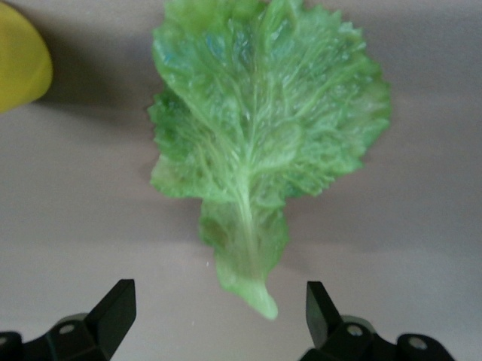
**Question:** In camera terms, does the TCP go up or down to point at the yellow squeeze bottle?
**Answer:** Up

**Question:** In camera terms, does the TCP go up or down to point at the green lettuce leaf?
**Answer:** Up

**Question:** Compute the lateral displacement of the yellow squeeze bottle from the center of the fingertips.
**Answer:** Left 8.6 centimetres

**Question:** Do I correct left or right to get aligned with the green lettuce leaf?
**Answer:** Right

